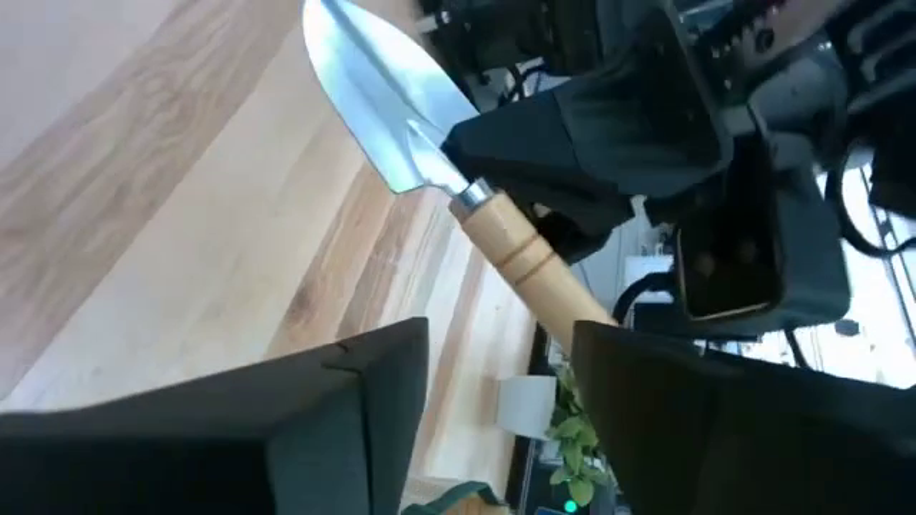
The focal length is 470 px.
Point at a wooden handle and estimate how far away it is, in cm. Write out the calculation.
Location: (501, 231)
Opposite edges: (517, 291), (557, 256)
Apparent size = sqrt((557 - 517)^2 + (291 - 256)^2) = 53 px
Actual size ≈ 1.6 cm
Distance = focal length * actual size / apparent size = 470 * 1.6 / 53 = 14.2 cm
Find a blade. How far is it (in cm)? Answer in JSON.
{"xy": [398, 100], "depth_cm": 14.0}
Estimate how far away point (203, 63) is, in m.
0.223
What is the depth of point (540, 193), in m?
0.163
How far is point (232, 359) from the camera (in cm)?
23.3
